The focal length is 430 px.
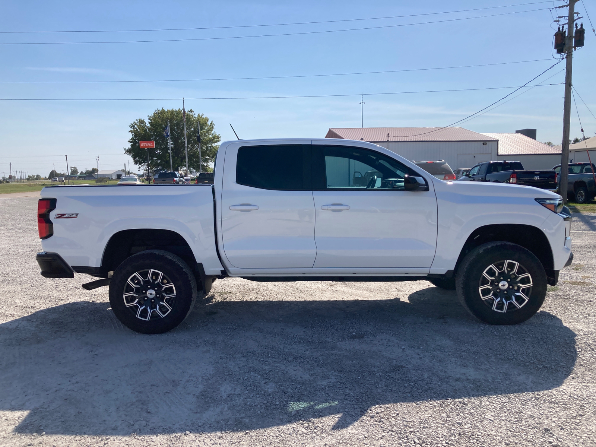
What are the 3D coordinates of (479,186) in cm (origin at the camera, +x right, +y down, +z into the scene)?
(199, -41, 473)

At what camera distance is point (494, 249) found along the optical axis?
15.2ft

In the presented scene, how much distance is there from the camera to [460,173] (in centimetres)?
2911

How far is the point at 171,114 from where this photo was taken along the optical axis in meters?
75.7

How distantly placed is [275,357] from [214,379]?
0.65 m

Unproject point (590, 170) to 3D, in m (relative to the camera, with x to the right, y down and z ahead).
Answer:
(13.10, -2.36, 19.38)

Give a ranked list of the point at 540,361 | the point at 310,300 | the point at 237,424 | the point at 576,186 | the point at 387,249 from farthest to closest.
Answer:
the point at 576,186 → the point at 310,300 → the point at 387,249 → the point at 540,361 → the point at 237,424

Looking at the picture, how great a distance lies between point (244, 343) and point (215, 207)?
1.47 m

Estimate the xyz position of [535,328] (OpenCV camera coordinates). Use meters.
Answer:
(2.54, 1.13, 4.64)

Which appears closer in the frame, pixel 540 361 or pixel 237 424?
pixel 237 424

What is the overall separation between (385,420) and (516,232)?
9.75ft

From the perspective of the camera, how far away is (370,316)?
519 cm

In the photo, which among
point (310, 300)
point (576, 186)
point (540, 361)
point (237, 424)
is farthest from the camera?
point (576, 186)

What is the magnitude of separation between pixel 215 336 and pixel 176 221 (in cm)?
130

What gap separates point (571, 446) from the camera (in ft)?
8.69

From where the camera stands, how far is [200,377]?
3658mm

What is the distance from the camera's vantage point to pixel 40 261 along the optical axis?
4.75m

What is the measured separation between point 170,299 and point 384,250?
93.6 inches

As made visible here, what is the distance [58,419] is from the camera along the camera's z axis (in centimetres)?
306

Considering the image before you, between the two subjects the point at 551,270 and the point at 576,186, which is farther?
the point at 576,186

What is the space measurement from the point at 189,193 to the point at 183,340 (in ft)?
5.11

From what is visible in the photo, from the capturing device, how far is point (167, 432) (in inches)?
114
